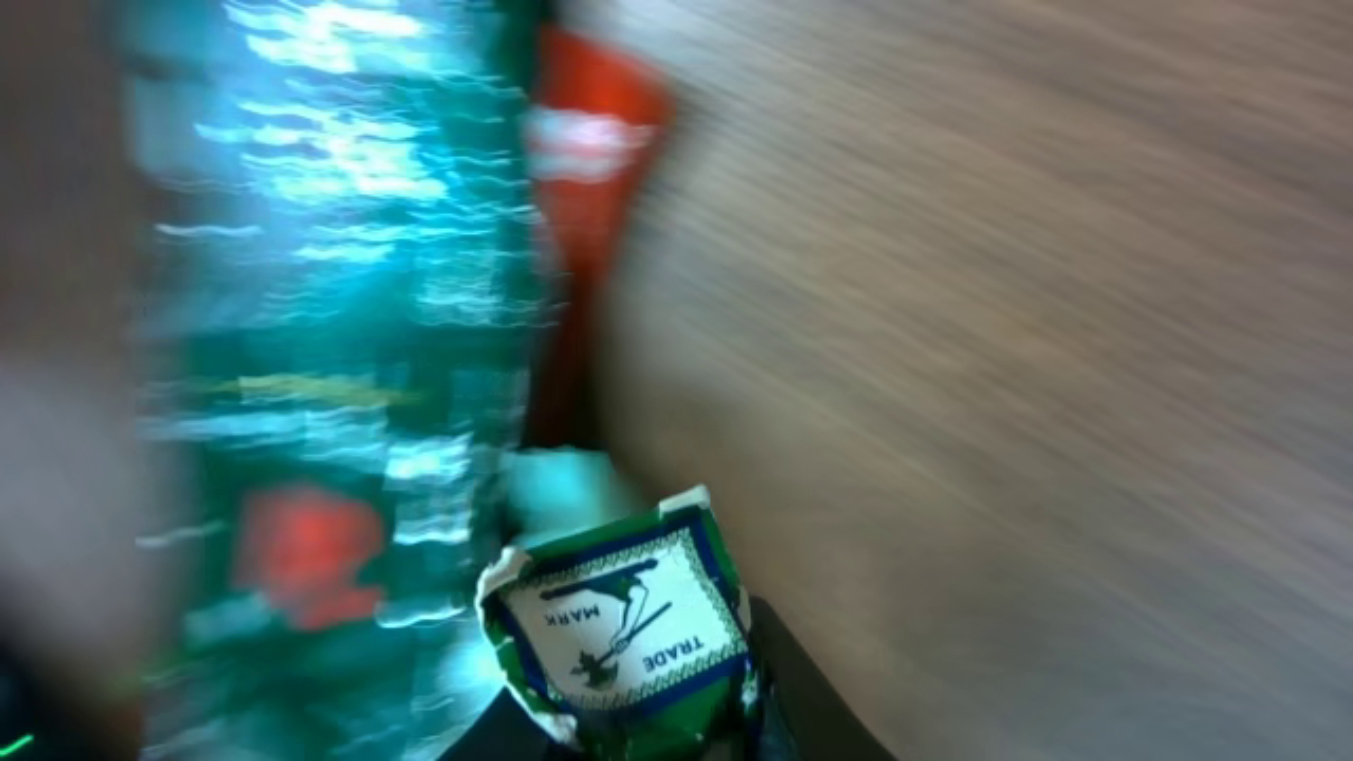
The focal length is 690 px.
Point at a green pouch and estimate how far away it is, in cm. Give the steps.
Pixel: (614, 605)
Endpoints: (507, 681), (747, 604)
Apparent span = √((747 - 507)² + (681 - 604)²) = 252 px
Actual span ≈ 2.5 cm
Depth = focal length × actual span / apparent span = 690 × 2.5 / 252 = 6.8 cm
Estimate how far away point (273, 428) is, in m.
0.172
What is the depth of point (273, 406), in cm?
17.2
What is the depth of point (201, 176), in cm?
16.5
